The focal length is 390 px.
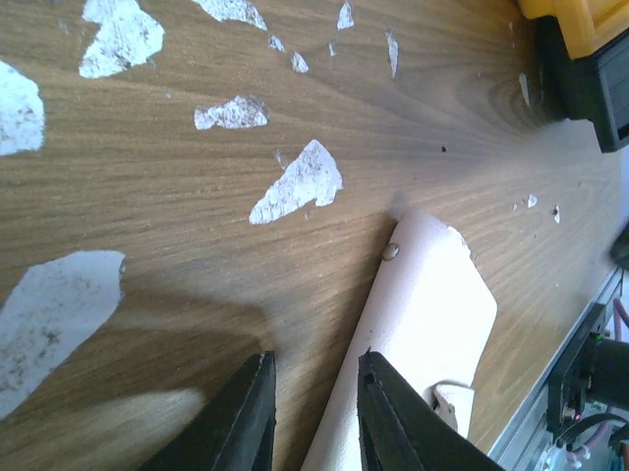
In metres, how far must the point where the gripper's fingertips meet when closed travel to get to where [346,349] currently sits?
0.029

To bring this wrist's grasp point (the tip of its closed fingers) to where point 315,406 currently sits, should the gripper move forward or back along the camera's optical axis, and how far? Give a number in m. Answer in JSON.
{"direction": "forward", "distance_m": 0.019}

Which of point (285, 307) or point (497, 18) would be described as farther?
point (497, 18)

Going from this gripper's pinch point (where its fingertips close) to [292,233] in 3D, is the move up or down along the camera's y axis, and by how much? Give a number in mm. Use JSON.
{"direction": "up", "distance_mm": 36}

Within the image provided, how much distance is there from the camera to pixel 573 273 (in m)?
0.353

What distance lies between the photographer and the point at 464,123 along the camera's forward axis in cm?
16.9

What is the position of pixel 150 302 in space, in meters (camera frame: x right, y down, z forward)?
(-0.032, 0.013, 0.077)

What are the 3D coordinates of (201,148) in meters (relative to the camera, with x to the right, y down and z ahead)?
(-0.024, -0.019, 0.082)

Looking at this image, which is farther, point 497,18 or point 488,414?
point 488,414

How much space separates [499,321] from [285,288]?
16.9cm

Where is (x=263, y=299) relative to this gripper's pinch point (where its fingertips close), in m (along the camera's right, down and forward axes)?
(-0.013, -0.019, 0.002)

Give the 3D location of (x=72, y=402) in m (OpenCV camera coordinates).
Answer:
(-0.043, 0.029, 0.068)

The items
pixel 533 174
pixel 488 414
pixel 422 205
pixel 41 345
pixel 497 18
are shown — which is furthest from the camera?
pixel 533 174

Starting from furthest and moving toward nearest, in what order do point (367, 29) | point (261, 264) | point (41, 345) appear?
1. point (367, 29)
2. point (261, 264)
3. point (41, 345)

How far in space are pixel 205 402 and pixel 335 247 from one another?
5.4 cm

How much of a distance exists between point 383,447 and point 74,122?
3.17 inches

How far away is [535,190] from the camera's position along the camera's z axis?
0.822 ft

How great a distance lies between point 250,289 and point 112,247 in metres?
0.033

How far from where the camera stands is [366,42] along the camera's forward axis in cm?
11.7

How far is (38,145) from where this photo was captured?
0.202 feet

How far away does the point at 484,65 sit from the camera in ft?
0.589

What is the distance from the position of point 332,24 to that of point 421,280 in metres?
0.079

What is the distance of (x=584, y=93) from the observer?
9.35 inches

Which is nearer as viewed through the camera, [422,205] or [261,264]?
[261,264]

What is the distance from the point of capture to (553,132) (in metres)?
0.272

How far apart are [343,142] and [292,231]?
3.2 centimetres

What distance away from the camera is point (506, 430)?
24.8 cm
